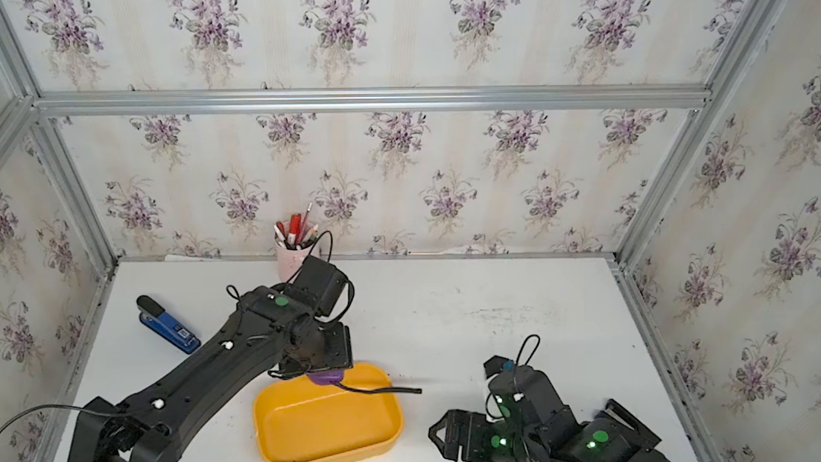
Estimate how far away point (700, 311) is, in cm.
104.5
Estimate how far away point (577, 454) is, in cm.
56.3
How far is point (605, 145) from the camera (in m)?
1.07
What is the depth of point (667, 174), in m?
1.09
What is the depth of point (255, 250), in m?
1.24
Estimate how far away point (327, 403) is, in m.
0.99
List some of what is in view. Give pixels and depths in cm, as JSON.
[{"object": "blue black stapler", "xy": [153, 315], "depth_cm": 106.8}, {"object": "red pens in cup", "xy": [297, 235], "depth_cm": 114.0}]
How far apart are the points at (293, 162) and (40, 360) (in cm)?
61.0
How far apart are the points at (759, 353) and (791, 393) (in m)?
0.08
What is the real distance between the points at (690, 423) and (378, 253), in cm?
70.8
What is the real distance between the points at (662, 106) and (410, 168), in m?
0.48
